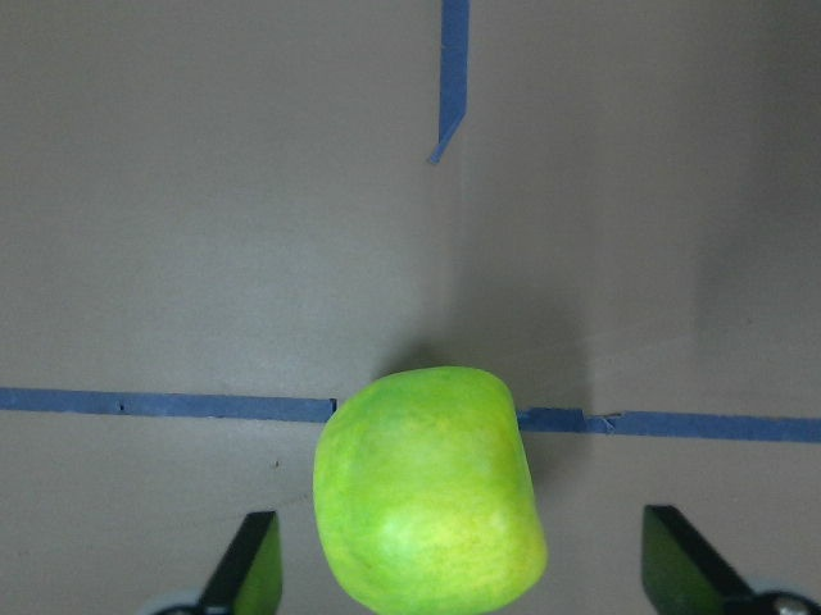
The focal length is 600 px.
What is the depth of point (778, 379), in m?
0.23
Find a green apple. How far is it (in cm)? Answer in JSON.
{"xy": [429, 524], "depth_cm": 17.3}
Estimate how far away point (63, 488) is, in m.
0.26
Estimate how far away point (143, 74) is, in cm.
23.0
